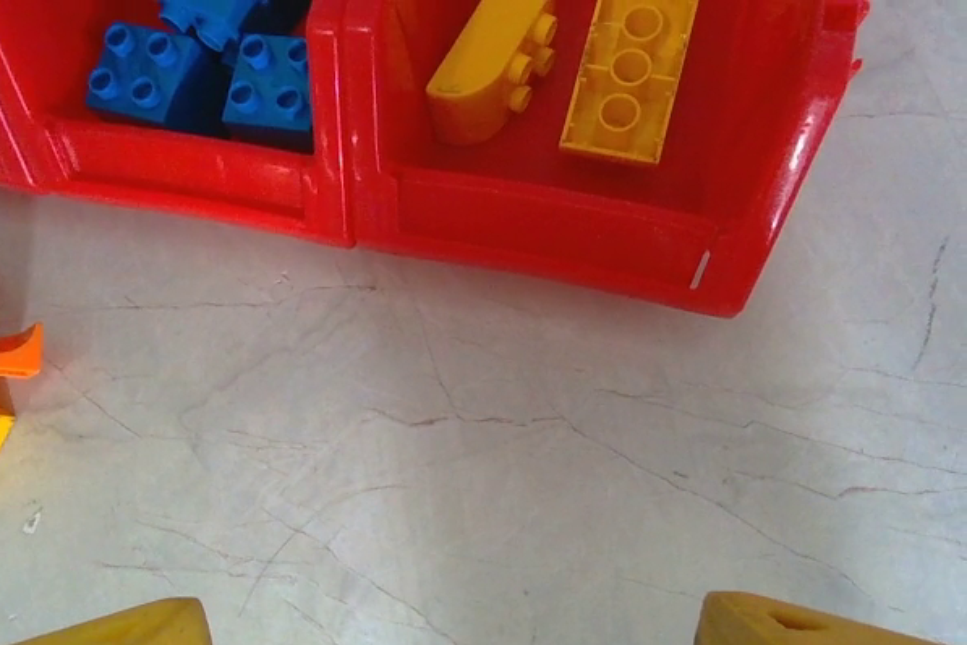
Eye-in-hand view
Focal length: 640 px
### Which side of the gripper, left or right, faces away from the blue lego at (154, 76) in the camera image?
Right

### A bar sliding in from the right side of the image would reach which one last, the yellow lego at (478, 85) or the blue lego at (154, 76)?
The blue lego

